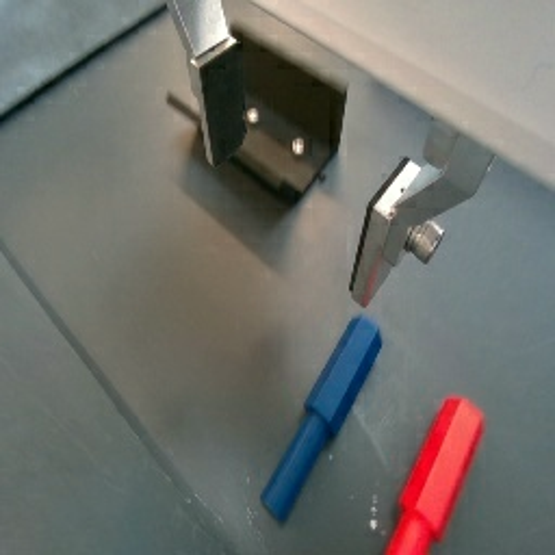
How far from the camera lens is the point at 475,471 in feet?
0.624

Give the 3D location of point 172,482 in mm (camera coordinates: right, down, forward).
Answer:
(-53, 83, 180)

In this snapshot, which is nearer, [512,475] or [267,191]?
[512,475]

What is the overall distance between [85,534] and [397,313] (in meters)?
0.200

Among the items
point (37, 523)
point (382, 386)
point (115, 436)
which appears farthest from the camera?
point (382, 386)

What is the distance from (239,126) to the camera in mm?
180

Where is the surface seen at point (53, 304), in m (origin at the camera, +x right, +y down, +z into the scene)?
(-0.155, 0.015, 0.239)

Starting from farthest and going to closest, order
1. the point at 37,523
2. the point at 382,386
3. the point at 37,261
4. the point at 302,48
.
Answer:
the point at 302,48 → the point at 37,261 → the point at 382,386 → the point at 37,523

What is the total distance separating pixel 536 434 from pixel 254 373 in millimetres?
170

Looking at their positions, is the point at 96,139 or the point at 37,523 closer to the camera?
the point at 37,523

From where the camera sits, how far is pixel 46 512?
144mm

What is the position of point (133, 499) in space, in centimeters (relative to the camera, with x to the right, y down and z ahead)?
(-6.9, 8.3, 16.7)

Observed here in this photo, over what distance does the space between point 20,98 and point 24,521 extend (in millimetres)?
313

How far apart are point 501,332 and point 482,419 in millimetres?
51

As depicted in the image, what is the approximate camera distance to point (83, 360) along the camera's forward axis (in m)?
0.217

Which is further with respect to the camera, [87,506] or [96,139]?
[96,139]

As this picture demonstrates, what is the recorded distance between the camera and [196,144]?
12.05 inches

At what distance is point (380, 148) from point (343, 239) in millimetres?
88

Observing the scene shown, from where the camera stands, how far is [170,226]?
26.7 centimetres

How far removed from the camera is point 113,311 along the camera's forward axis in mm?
236

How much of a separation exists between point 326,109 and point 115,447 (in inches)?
9.30

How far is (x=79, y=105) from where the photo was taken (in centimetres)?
33.3

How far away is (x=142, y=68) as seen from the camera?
35.6 cm
